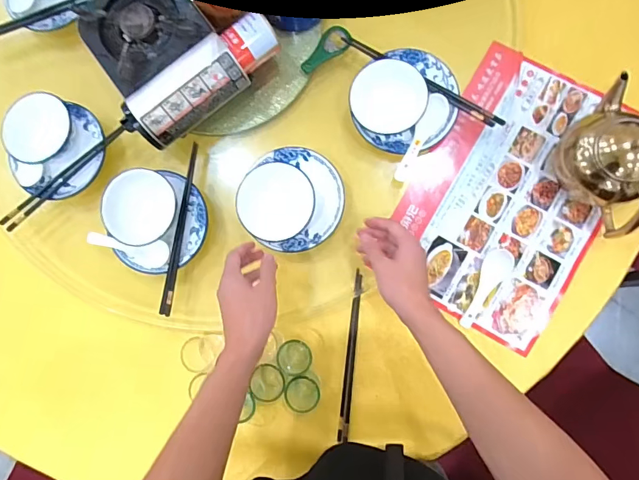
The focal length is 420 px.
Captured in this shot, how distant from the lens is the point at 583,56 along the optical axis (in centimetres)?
67.7

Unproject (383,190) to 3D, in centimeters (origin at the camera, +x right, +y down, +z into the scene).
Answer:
(10.3, -8.0, 67.3)

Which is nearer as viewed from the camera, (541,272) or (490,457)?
(490,457)

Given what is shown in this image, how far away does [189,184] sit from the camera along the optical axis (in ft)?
2.16

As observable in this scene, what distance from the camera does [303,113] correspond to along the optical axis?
0.70 meters

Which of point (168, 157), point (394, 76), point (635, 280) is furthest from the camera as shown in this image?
point (635, 280)

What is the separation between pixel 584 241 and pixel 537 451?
38.6 cm

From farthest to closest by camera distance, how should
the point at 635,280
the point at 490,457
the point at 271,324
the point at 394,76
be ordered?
the point at 635,280, the point at 394,76, the point at 271,324, the point at 490,457

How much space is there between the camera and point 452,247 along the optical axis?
2.180 feet

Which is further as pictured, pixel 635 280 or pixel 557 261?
pixel 635 280

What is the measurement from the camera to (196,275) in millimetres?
696

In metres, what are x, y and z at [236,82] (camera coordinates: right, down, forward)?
(-0.124, -0.235, 0.625)

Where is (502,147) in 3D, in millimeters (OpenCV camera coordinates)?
(294, -148, 673)

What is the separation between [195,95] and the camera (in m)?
0.61

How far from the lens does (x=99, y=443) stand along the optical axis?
710 millimetres

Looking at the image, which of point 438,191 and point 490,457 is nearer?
point 490,457

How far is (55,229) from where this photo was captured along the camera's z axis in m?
0.73

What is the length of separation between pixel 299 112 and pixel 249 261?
27.5cm

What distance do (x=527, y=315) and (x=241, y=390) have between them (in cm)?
45.3

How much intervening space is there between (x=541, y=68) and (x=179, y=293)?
69.2 cm

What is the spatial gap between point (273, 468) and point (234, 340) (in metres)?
0.31

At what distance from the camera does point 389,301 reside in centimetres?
52.9

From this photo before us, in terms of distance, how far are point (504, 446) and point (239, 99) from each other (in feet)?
1.99
